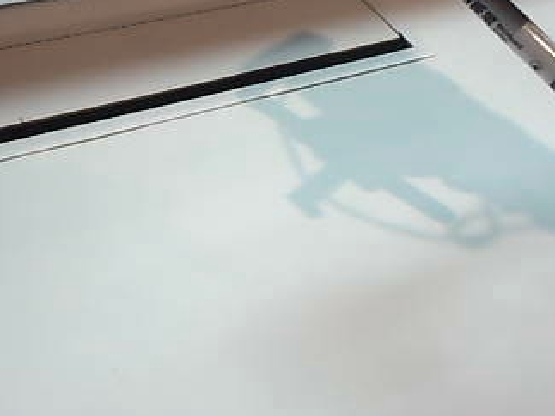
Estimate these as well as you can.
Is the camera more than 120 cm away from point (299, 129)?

no

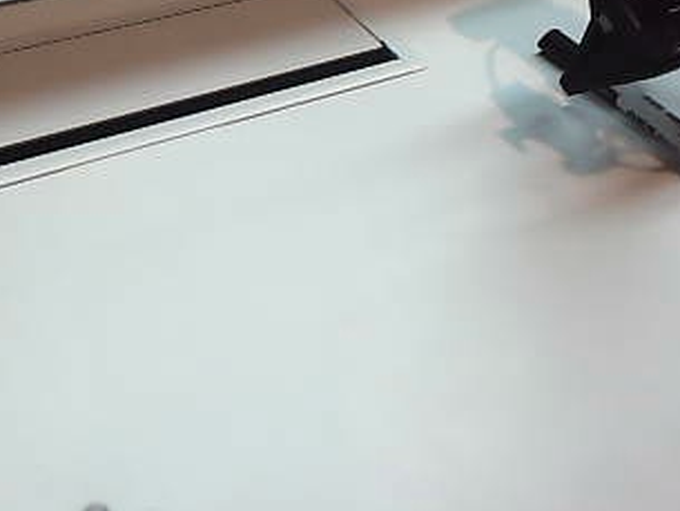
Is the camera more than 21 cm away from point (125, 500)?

yes

